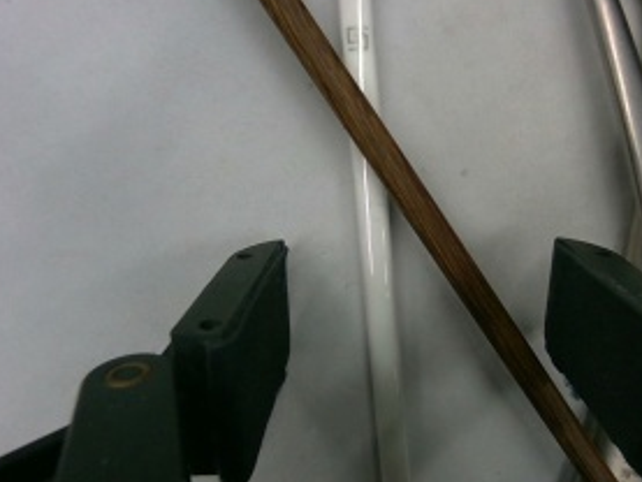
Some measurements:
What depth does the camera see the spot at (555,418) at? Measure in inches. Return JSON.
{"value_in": 3.9}
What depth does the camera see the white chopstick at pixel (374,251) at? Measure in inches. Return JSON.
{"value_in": 4.3}
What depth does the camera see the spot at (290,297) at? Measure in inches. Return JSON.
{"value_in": 4.4}
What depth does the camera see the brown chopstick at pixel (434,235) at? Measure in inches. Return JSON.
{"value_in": 4.1}
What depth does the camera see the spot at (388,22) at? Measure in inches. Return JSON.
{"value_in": 4.3}
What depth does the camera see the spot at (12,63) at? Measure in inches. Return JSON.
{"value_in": 4.5}
